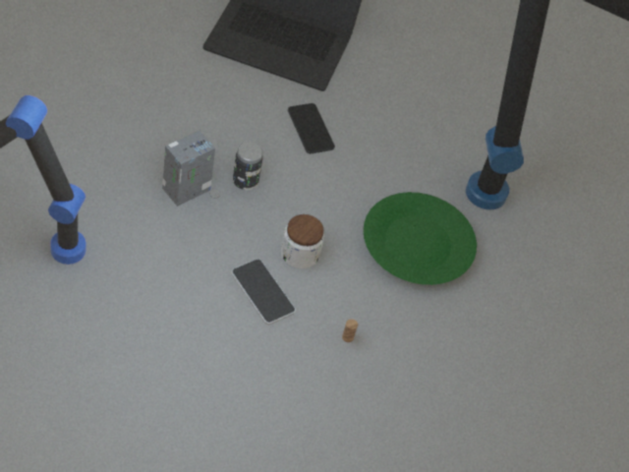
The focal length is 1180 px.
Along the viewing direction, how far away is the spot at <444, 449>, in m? about 2.39 m
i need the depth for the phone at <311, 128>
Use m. about 2.86 m
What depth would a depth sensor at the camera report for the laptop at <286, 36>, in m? about 3.04 m
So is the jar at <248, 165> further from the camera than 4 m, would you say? no
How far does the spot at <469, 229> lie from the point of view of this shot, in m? about 2.73 m
